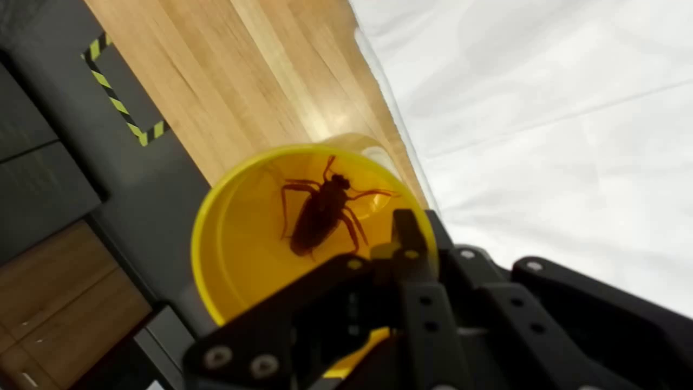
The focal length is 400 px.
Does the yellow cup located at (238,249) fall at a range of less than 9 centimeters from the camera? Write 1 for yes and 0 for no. 0
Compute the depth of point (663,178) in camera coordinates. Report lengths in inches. Approx. 13.3 inches
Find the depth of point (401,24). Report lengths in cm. Approx. 34.5 centimeters
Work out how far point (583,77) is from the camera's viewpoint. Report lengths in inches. Approx. 12.7 inches
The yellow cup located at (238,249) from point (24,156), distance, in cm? Approx. 236.1 centimeters
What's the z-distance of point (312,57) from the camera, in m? Approx. 0.397 meters
